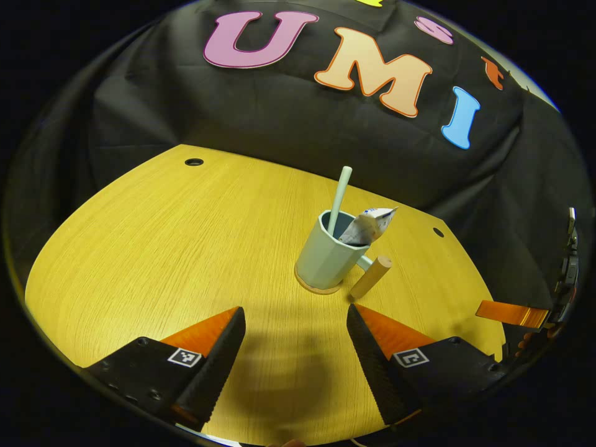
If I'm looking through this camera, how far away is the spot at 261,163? 0.591 m
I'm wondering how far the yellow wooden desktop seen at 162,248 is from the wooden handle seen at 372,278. 0.319 m
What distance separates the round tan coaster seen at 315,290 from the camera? 0.281 m
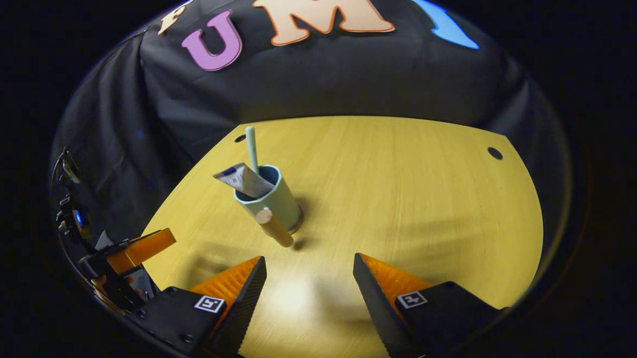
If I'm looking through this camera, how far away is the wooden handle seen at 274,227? 0.197 m
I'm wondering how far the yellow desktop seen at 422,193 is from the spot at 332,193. 0.181 m
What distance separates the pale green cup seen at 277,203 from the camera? 0.234 m
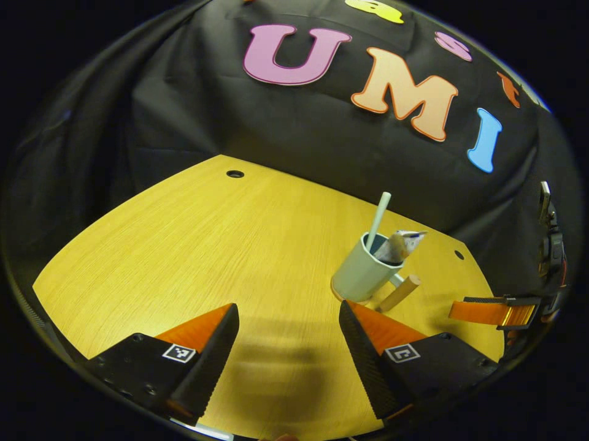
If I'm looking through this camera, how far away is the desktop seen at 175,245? 0.296 m
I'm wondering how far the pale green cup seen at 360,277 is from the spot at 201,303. 0.227 m
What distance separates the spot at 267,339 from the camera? 0.214 m
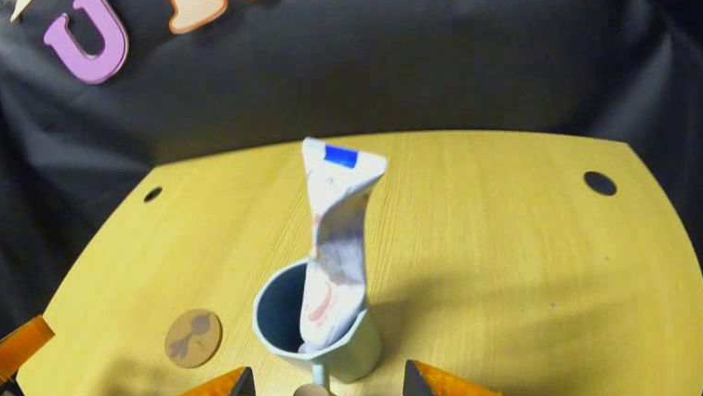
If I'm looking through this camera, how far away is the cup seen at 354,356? 0.157 m
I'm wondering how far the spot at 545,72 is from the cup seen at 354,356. 0.522 m
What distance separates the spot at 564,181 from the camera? 0.329 m
